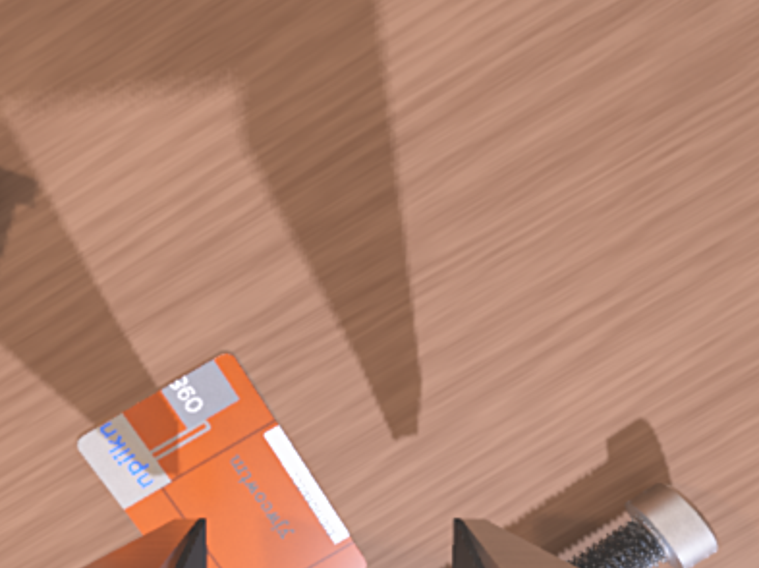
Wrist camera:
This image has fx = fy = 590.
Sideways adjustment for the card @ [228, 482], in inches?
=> For the card @ [228, 482]: 1.2 in to the left.
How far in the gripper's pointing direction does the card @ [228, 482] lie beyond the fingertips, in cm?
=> Approximately 2.0 cm.
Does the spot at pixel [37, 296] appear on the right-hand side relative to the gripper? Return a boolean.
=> false
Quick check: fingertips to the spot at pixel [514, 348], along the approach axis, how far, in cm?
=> I'd say 2.7 cm.
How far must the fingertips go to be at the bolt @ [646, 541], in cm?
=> The bolt @ [646, 541] is 10.0 cm away.
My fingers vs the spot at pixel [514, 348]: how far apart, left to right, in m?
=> Best guess: 0.057 m to the right.
